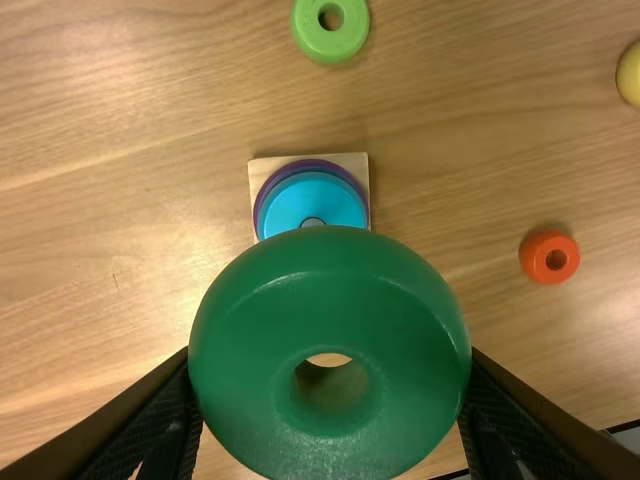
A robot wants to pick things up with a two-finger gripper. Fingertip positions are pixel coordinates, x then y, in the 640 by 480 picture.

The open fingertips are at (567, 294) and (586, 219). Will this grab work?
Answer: No

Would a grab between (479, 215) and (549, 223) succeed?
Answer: No

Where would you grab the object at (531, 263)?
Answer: [[526, 290], [562, 218]]

